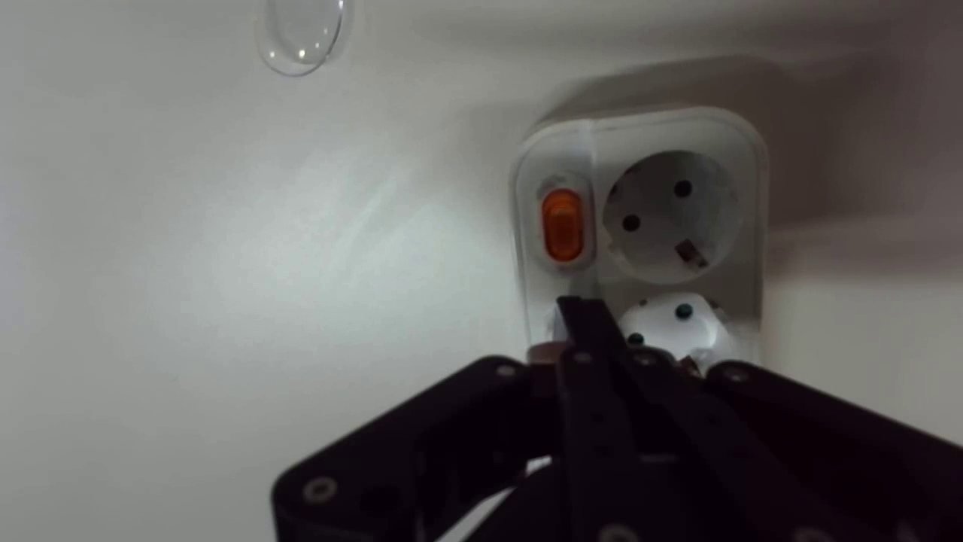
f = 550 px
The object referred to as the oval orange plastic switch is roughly 0.9 inches long.
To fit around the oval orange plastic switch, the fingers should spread 0.5 inches.
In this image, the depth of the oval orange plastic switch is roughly 6.5 inches.
